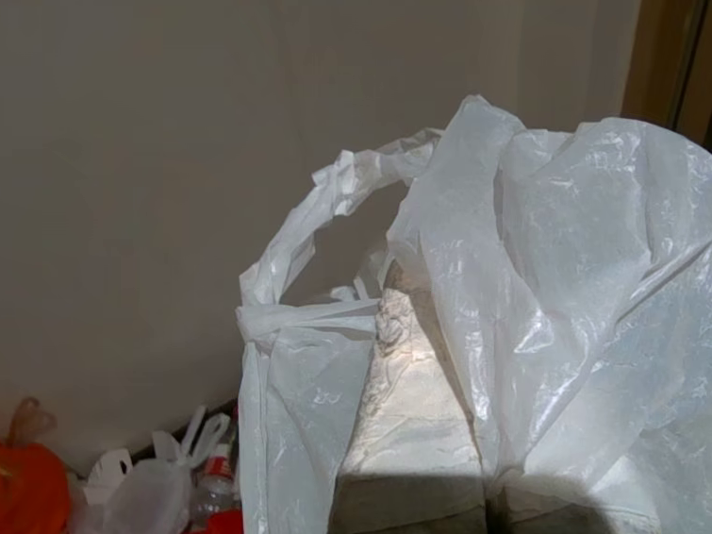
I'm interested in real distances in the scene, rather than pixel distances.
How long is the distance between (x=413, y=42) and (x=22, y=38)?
1.620 feet

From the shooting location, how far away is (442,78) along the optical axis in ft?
3.133

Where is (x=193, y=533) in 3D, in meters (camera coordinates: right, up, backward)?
(-0.237, -0.392, -0.904)

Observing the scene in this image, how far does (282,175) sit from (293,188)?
1.05 inches

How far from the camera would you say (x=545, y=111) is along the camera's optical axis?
101.4cm

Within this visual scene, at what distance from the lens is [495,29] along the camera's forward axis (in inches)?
37.62

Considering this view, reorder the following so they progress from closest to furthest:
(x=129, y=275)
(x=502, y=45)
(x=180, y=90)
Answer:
(x=180, y=90)
(x=129, y=275)
(x=502, y=45)

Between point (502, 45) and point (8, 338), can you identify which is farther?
point (502, 45)

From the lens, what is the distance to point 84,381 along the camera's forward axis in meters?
0.914

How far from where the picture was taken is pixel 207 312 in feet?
3.157

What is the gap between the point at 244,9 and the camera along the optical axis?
0.747m

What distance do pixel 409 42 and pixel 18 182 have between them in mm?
540

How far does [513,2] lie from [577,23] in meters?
0.114

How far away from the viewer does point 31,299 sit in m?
0.806

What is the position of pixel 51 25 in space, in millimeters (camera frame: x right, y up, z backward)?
(-311, 247, -659)

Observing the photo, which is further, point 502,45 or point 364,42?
point 502,45

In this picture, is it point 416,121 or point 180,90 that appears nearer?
point 180,90

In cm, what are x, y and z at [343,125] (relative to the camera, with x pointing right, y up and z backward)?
(-1.7, 20.6, -90.6)

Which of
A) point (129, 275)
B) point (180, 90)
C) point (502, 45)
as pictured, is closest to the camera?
point (180, 90)

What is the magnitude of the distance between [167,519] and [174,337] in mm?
270

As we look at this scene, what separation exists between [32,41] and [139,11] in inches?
4.37

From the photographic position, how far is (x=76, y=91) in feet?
2.308

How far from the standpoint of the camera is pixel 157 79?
739mm
